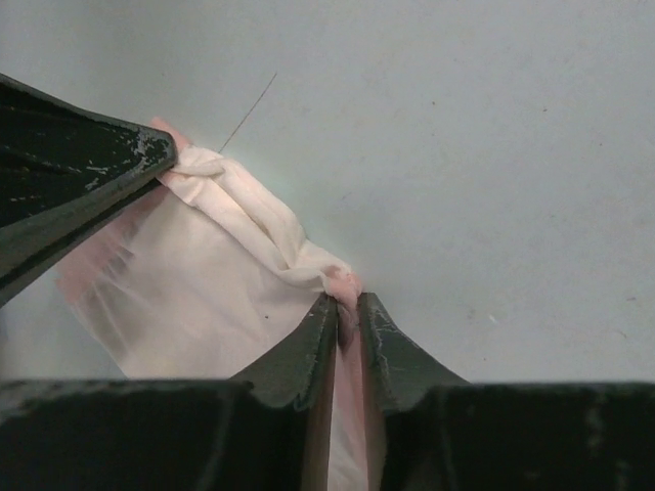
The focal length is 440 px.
- depth to the spot at pixel (75, 196): 12.0 cm
- the spot at pixel (101, 267) to the spot at pixel (332, 48) depth separation: 8.3 cm
- the spot at pixel (332, 48) / the spot at pixel (148, 81) distance: 7.5 cm
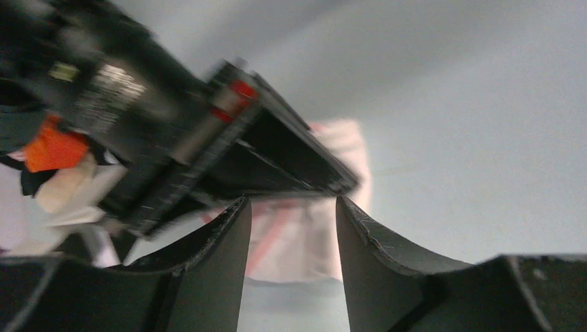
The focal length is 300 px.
- depth to the spot at pixel (426, 18): 17.1 cm
- the spot at pixel (204, 199) / the spot at pixel (294, 24) distance: 14.4 cm
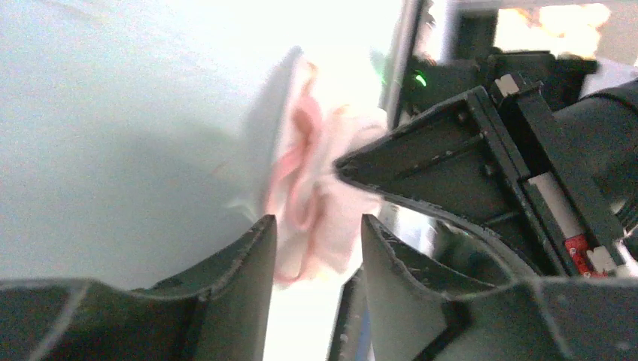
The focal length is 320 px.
- depth to the spot at pixel (596, 265): 12.4 cm
- the spot at pixel (397, 99) / the spot at pixel (596, 265) distance: 20.9 cm
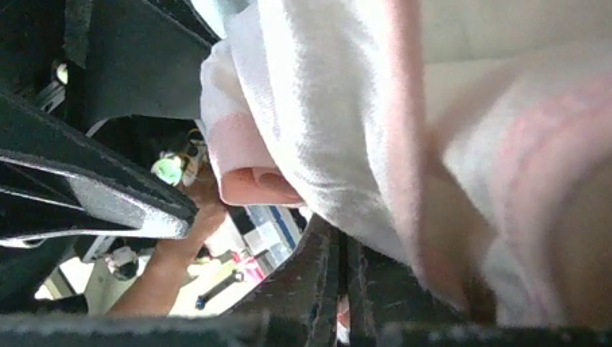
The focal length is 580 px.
- depth to the spot at pixel (442, 128): 9.2 cm
- the spot at pixel (159, 235) / the spot at pixel (93, 168) distance: 2.5 cm
